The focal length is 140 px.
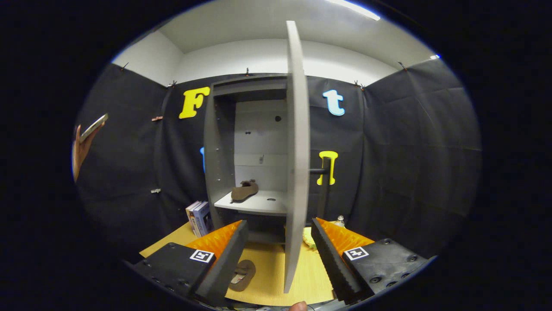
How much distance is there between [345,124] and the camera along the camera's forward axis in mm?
999

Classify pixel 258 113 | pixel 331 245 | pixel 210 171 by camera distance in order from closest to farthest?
pixel 331 245 < pixel 210 171 < pixel 258 113

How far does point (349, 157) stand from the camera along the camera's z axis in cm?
102.0

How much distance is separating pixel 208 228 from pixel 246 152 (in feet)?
1.910

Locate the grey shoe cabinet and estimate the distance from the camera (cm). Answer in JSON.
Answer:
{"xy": [224, 143], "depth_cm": 67.3}

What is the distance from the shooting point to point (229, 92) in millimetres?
532

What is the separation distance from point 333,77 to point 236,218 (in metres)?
1.433

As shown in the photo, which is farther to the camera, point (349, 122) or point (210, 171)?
point (349, 122)

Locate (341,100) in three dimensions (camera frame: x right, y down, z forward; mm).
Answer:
(513, -571, 982)

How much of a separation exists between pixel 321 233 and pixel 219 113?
0.678 meters

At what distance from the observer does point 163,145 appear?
914 mm

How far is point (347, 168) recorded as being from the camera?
1.029m

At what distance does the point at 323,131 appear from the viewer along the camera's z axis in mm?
1006

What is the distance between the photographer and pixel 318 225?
0.439 feet

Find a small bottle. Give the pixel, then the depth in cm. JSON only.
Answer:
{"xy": [340, 221], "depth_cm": 69.7}

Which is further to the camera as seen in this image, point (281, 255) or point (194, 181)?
point (194, 181)

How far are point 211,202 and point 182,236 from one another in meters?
0.472

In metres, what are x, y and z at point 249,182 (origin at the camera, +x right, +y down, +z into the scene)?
(-0.157, 0.127, 0.730)

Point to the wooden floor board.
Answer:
[268, 276]

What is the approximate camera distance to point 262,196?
686mm
